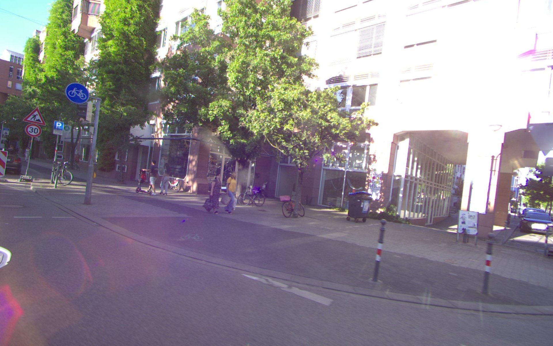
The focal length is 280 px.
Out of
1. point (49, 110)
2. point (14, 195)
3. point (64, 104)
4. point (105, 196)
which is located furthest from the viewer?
point (49, 110)

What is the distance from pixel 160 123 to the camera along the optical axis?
2084 centimetres

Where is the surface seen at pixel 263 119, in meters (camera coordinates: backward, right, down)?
(-10.90, -0.55, -2.26)

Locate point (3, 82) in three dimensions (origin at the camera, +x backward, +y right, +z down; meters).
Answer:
(-72.49, -70.05, -24.20)

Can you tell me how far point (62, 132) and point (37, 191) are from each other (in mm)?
5569

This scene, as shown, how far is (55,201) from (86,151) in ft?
112

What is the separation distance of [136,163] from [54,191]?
1166cm

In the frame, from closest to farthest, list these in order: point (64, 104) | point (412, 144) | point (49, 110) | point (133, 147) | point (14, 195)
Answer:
1. point (14, 195)
2. point (133, 147)
3. point (412, 144)
4. point (64, 104)
5. point (49, 110)

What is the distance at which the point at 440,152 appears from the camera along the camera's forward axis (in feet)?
70.7

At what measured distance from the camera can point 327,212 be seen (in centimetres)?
1673

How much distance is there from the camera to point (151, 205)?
11.1 metres

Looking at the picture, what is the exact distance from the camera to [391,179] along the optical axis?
55.1ft

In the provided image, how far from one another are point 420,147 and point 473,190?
299 inches

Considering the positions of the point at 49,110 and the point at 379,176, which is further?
the point at 49,110

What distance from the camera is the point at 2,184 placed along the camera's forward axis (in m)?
11.8

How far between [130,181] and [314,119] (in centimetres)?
1769

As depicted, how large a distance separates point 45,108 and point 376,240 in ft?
95.3

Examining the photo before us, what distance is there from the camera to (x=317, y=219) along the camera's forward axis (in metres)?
13.6

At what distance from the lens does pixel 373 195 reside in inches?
661

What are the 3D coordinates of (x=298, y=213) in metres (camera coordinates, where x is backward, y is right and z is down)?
(-13.19, 0.95, 1.47)

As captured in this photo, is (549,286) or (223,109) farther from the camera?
(223,109)

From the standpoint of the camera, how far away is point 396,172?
17064 mm
